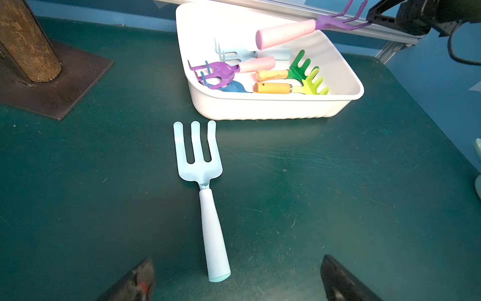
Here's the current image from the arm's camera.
Is the fingertip distance to the yellow handle near [264, 74] shorter than 18 cm? -> No.
In the image from the wrist camera, what shift lines the gripper up on the metal plate near [50, 98]? A rough figure will do. -> 27 cm left / 5 cm up.
alignment move for the pink handle near [278, 34]? A rough figure will do. -> 8 cm right / 14 cm up.
What forward distance along the gripper's pointing direction separates the fingertips from the pink handle near [278, 34]? A rough figure will do. -> 32 cm.
What's the approach distance from the fingertips to the metal plate near [50, 98]? A rough figure will do. -> 19 cm.
